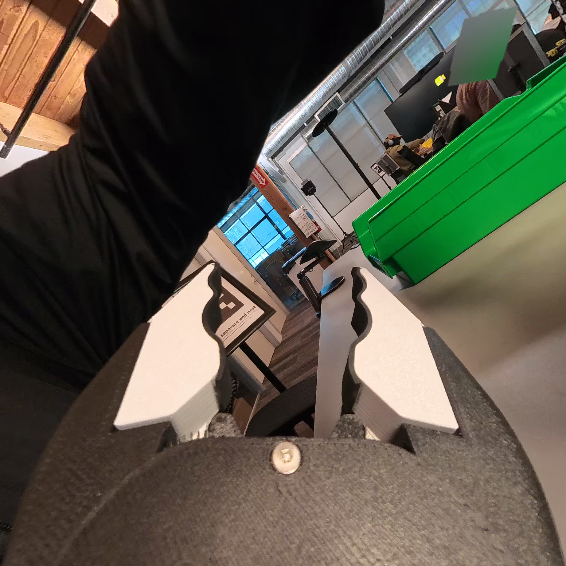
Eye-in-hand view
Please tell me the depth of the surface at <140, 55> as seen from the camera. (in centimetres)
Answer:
It's about 18.1 centimetres away.
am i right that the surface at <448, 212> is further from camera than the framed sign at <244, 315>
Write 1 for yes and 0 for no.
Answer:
0
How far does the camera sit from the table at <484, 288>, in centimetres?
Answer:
Around 21.3 centimetres.
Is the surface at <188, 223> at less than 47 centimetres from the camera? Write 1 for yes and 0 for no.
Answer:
1
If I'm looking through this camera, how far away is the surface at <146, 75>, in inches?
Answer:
7.4 inches from the camera.
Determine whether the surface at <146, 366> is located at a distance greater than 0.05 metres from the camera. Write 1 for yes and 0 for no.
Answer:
1
